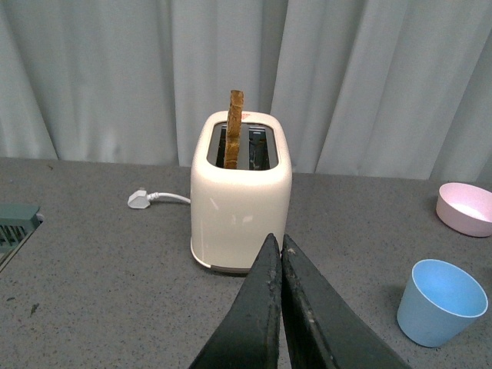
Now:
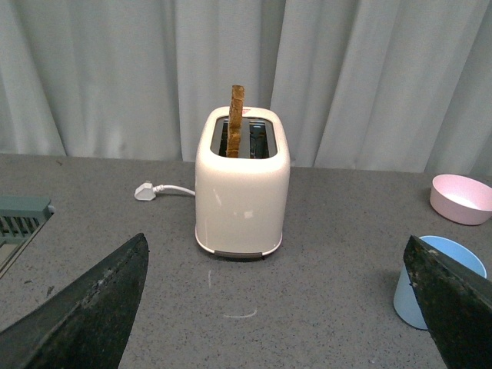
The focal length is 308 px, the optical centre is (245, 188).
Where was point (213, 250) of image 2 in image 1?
[209, 265]
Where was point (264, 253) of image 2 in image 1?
hidden
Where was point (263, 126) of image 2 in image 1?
[263, 132]
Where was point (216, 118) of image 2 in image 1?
[213, 124]
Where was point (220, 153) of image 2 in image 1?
[217, 162]
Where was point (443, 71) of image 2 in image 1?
[451, 75]
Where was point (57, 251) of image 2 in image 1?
[44, 264]
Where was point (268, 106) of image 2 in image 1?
[269, 110]
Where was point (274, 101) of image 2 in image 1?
[275, 104]
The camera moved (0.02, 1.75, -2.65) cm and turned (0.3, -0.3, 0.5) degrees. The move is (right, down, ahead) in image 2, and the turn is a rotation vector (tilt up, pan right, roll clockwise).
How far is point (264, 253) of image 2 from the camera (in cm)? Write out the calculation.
Same point in image 1: hidden, so can't triangulate
Depth: about 46.2 cm
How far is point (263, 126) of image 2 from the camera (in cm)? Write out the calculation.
Same point in image 1: (263, 132)
Lens distortion: small
With the camera's turn undone = (263, 132) rotated by (-0.3, 0.3, -0.5) degrees = (264, 133)
Parallax in y = 133 - 126 = 7 px, too small to triangulate
Depth: about 50.6 cm
